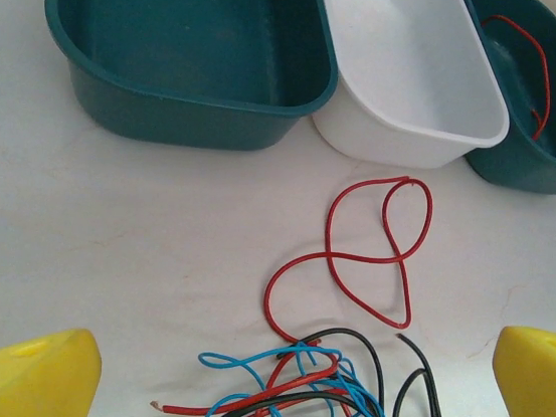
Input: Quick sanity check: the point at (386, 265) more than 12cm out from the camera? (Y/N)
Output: Y
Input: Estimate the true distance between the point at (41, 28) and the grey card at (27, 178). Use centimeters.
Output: There isn't a grey card in this view.
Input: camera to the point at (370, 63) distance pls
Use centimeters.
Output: The point at (370, 63) lies at roughly 37.4cm from the camera.
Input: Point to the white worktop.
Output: (119, 233)
